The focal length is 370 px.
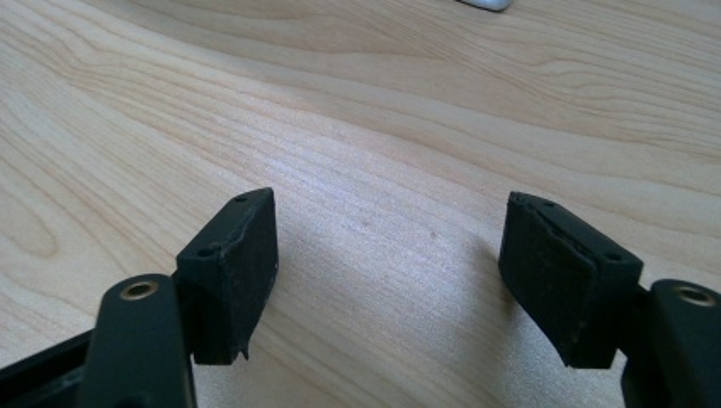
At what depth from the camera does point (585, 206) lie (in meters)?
0.116

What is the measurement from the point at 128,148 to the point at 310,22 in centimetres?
8.8

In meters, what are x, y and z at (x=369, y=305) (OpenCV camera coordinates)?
(0.003, 0.028, 0.101)

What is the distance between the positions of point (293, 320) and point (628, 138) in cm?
12.9

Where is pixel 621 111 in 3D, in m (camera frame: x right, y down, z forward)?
(0.097, -0.034, 0.136)

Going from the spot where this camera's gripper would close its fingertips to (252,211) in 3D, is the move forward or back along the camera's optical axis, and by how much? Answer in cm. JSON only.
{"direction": "back", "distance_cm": 3.3}

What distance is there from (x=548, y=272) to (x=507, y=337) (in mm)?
31

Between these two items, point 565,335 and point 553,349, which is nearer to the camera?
point 565,335

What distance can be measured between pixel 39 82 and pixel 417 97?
14.2 cm

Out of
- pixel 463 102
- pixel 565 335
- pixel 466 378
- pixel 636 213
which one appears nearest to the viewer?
pixel 565 335

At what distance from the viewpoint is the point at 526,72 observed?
0.476 ft

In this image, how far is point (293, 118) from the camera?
0.432 feet

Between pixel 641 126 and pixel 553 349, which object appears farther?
pixel 641 126

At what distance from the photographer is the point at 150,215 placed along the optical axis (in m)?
0.113

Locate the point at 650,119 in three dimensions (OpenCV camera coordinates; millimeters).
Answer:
(106, -31, 134)

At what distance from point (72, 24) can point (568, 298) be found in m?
0.204

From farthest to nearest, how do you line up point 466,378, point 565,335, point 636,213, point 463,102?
point 463,102, point 636,213, point 466,378, point 565,335

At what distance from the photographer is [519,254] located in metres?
0.085

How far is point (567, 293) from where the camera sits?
7.0 centimetres

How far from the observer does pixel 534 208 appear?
0.082 metres

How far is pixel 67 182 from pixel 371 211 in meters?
0.098

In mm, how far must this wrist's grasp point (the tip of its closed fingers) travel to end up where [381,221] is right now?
2

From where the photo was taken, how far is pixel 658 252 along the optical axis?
0.359 ft

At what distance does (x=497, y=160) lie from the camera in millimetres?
124

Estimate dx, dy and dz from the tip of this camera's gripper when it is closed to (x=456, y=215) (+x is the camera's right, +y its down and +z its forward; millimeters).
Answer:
(21, -3, 2)

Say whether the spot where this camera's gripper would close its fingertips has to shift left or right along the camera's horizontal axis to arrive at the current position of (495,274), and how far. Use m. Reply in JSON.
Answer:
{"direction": "right", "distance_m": 0.030}
